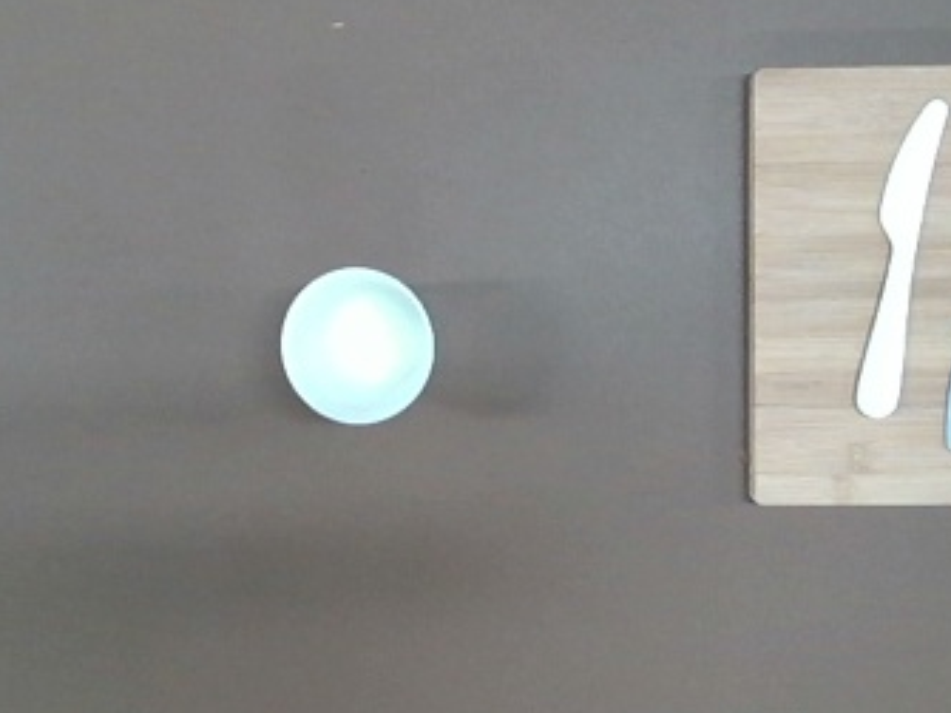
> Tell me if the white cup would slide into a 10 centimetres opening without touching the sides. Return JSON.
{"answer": true}
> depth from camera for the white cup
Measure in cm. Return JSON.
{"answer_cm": 53.8}
